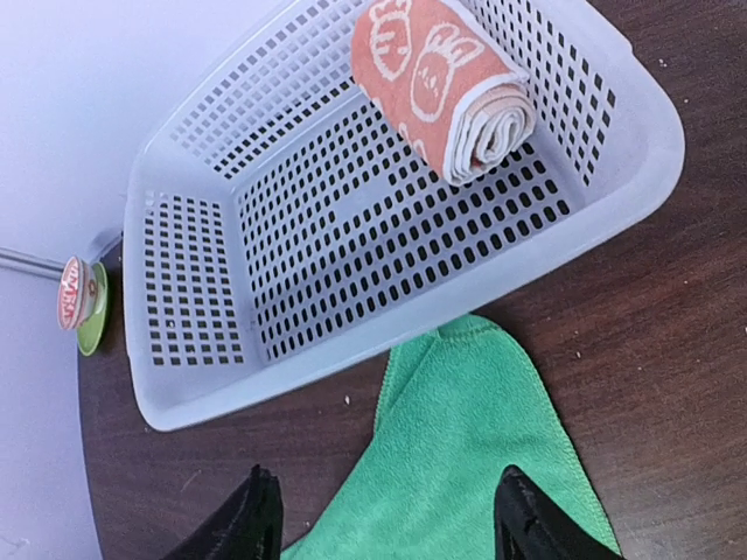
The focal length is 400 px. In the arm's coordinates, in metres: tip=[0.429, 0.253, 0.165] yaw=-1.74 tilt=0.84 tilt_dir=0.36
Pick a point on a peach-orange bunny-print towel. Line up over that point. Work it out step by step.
Peach-orange bunny-print towel: pixel (441, 81)
Where the gripper would land: (507, 427)
Offset right in the picture ~ 0.000 m
Offset up in the picture ~ 0.192 m
Picture right, in the arm's axes = (cos(yaw), sin(yaw)) = (cos(-1.74), sin(-1.74)) = (-0.168, -0.986)
Picture up, in the arm's axes = (-sin(yaw), cos(yaw)) = (0.986, -0.168)
Move = offset right * picture right + offset up * picture up = 0.000 * (-0.168, -0.986) + 0.192 * (0.986, -0.168) = (0.189, -0.032) m
Goal = tip + move = (0.429, 0.253) + (0.189, -0.032) = (0.618, 0.221) m
Distance to move = sqrt(0.189**2 + (-0.032)**2) = 0.192 m
Lined up before the move (within 0.02 m)? 0.192 >= 0.02, so no
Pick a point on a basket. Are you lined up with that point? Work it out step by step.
Basket: pixel (297, 245)
Where the gripper would land: (507, 427)
Offset right in the picture ~ -0.156 m
Offset up in the picture ~ 0.141 m
Picture right, in the arm's axes = (cos(yaw), sin(yaw)) = (cos(-1.74), sin(-1.74)) = (-0.168, -0.986)
Picture up, in the arm's axes = (-sin(yaw), cos(yaw)) = (0.986, -0.168)
Move = offset right * picture right + offset up * picture up = -0.156 * (-0.168, -0.986) + 0.141 * (0.986, -0.168) = (0.165, 0.130) m
Goal = tip + move = (0.429, 0.253) + (0.165, 0.130) = (0.594, 0.383) m
Distance to move = sqrt(0.165**2 + 0.130**2) = 0.210 m
Lined up (within 0.02 m)? 0.210 >= 0.02, so no
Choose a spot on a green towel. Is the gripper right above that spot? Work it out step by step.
Green towel: pixel (465, 411)
Where the gripper would land: (507, 427)
Offset right in the picture ~ -0.026 m
Offset up in the picture ~ 0.012 m
Picture right, in the arm's axes = (cos(yaw), sin(yaw)) = (cos(-1.74), sin(-1.74)) = (-0.168, -0.986)
Picture up, in the arm's axes = (-sin(yaw), cos(yaw)) = (0.986, -0.168)
Move = offset right * picture right + offset up * picture up = -0.026 * (-0.168, -0.986) + 0.012 * (0.986, -0.168) = (0.016, 0.024) m
Goal = tip + move = (0.429, 0.253) + (0.016, 0.024) = (0.445, 0.277) m
Distance to move = sqrt(0.016**2 + 0.024**2) = 0.029 m
Lined up (within 0.02 m)? 0.029 >= 0.02, so no
